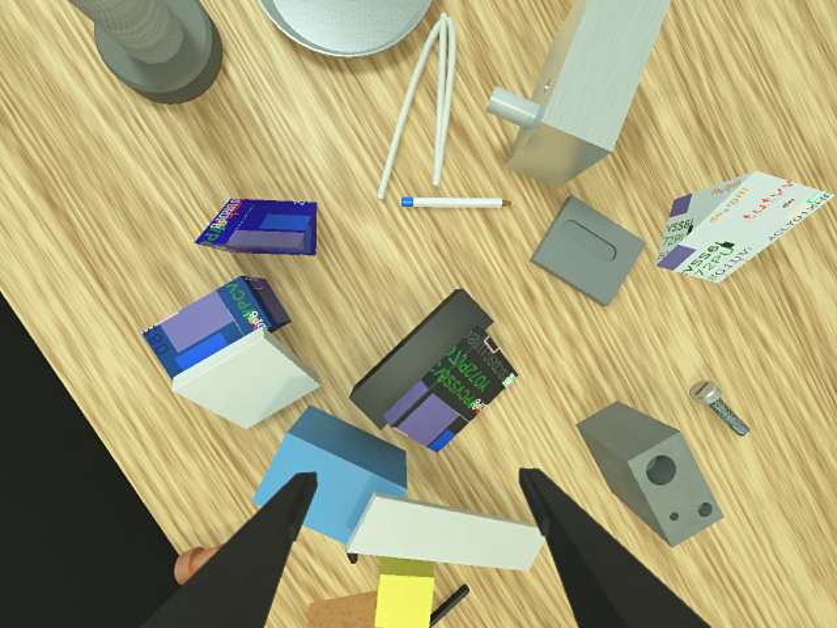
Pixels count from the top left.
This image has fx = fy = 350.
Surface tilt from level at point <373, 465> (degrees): 89
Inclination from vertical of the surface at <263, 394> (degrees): 47
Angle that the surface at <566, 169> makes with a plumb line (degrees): 0
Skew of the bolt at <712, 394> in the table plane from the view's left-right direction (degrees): 44
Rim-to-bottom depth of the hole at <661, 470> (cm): 2.0
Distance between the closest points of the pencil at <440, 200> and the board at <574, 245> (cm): 3.9
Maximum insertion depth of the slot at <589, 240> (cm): 0.3
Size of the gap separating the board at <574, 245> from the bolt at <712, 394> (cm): 11.8
